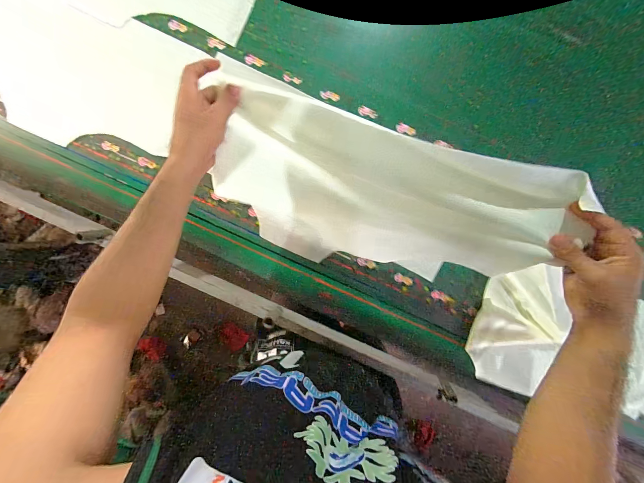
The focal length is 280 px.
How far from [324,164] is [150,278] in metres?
0.295

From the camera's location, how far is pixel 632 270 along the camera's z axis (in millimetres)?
320

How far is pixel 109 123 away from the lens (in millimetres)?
625

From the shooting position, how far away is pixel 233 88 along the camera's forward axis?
1.291 ft

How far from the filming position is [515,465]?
0.365 m

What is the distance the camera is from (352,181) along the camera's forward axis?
0.450 m

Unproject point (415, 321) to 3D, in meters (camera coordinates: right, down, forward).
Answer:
(0.180, 0.155, 0.541)

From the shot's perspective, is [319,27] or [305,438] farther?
[319,27]

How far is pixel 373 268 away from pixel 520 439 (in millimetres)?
316

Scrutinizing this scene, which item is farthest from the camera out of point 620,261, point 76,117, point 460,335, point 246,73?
point 76,117

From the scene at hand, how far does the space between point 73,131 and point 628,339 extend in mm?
981

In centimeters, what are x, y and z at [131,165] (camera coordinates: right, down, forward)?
(-36.2, -14.4, 53.4)

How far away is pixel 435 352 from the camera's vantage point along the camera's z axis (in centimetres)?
54.3

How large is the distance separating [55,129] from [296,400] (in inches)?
27.89

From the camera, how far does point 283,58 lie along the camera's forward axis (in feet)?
1.689

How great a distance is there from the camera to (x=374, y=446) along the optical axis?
0.292 meters

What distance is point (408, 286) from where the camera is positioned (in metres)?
0.531

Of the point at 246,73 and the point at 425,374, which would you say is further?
the point at 425,374

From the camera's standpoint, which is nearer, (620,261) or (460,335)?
(620,261)

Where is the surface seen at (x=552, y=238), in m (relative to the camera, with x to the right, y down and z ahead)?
(0.302, -0.004, 0.367)

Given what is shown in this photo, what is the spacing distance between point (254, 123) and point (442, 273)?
41.5cm

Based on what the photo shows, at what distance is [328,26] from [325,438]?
0.627m

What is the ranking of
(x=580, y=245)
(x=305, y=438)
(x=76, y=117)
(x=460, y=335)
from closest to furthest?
1. (x=305, y=438)
2. (x=580, y=245)
3. (x=460, y=335)
4. (x=76, y=117)
